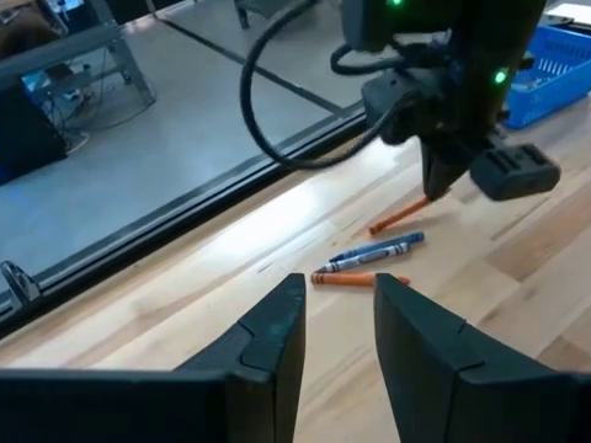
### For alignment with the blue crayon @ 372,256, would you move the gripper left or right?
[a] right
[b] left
a

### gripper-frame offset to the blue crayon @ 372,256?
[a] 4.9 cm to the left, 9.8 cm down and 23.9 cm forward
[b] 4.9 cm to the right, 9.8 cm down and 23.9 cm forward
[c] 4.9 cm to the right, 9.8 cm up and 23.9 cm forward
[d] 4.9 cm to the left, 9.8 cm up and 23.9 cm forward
b

